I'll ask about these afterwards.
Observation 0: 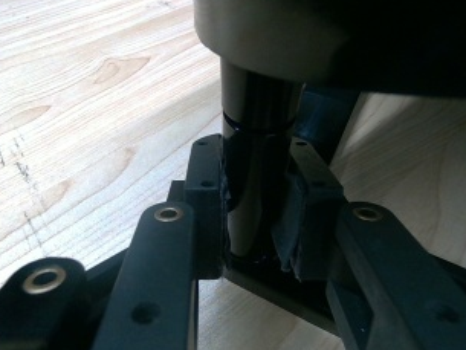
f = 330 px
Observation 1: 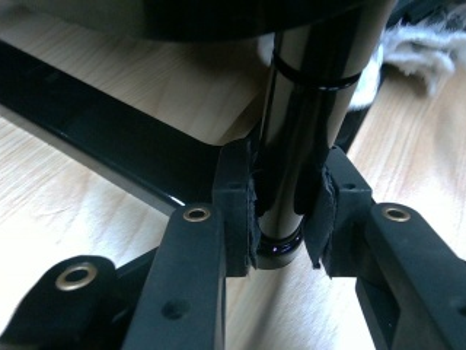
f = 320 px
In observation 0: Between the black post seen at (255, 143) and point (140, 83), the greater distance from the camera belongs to point (140, 83).
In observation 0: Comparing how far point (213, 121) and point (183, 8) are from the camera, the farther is point (183, 8).
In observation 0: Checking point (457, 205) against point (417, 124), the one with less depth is point (457, 205).
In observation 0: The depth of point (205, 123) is 17.6 cm.
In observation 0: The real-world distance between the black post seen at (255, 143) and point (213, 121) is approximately 9.6 cm.
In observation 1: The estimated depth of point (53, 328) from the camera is 4.9 cm.
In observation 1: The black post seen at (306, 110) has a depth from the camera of 6.3 cm.
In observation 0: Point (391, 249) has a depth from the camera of 6.4 cm.
